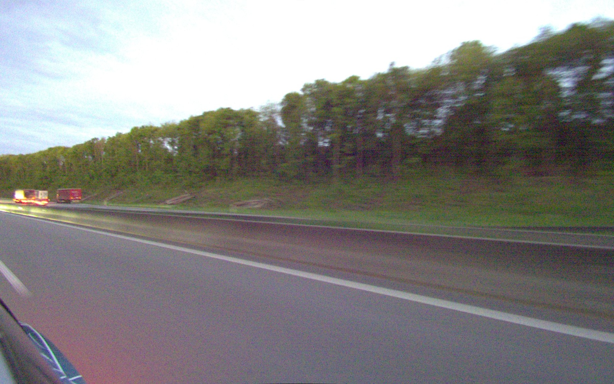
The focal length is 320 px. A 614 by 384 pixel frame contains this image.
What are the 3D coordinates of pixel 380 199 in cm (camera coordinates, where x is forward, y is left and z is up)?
(5512, -1349, -138)

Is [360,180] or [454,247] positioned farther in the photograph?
[360,180]

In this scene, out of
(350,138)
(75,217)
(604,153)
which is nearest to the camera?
(75,217)

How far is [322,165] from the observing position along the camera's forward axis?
258 ft

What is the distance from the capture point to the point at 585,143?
47.5 meters

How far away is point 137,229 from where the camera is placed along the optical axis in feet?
41.5

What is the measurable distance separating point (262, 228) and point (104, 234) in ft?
28.7

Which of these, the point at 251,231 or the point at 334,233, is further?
the point at 251,231

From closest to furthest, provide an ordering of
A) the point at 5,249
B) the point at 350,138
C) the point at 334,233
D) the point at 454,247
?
the point at 454,247 < the point at 334,233 < the point at 5,249 < the point at 350,138

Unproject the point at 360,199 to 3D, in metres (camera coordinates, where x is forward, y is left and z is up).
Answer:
(56.92, -10.40, -1.42)

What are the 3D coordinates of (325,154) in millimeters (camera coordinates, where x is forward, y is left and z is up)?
(73441, -5271, 8164)

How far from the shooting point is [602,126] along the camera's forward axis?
44.7m

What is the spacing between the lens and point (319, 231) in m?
6.76

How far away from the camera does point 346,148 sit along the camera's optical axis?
6597 cm

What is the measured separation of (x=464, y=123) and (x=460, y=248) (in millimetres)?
66914

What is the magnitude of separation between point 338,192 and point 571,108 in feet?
128

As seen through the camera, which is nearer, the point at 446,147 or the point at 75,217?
the point at 75,217

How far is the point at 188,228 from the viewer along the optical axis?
10.2 metres

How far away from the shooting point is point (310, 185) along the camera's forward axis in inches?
2911

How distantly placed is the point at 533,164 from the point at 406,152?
2035cm

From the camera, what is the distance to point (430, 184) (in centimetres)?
5486

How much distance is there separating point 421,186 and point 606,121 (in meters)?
30.5

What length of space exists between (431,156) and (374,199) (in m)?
18.7
